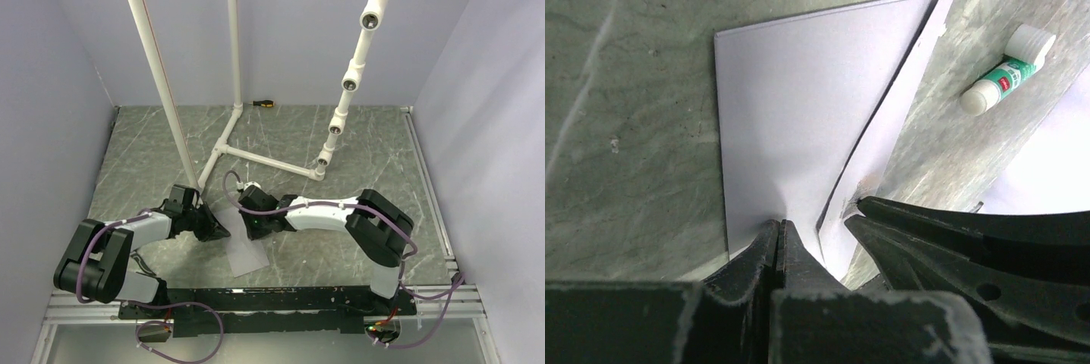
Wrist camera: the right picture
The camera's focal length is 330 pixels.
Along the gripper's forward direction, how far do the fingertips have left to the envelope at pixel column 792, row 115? 0.4 in
